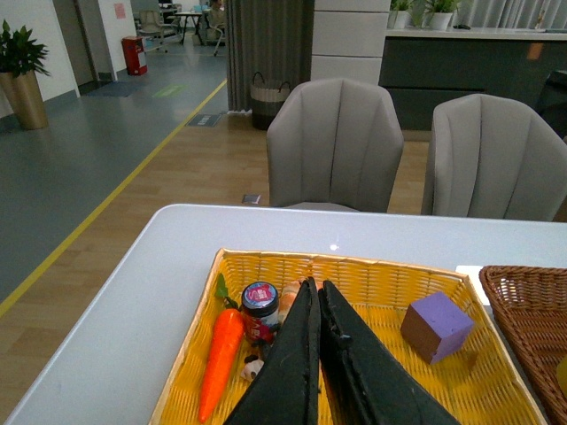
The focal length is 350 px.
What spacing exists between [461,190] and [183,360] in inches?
34.78

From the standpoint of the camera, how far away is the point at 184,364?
387mm

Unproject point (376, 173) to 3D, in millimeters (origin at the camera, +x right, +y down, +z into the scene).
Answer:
(269, -126, 1014)

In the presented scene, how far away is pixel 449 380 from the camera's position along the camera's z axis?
0.43 metres

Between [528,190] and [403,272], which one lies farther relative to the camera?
[528,190]

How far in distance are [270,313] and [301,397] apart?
39.0 centimetres

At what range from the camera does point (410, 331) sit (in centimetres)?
46.8

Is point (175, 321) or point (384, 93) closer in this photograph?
point (175, 321)

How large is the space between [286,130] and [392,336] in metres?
0.68

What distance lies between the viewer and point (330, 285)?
0.318ft

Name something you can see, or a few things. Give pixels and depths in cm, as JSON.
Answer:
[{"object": "yellow basket", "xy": [372, 266], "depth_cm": 53.1}]

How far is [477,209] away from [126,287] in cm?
95.1

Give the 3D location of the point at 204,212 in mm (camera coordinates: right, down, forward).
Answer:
(-179, -9, 804)

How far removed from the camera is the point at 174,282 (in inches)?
23.75

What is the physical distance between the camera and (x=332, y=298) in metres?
0.09

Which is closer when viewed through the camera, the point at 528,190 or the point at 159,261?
the point at 159,261

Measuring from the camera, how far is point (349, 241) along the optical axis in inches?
28.08

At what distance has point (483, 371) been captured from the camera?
422 millimetres
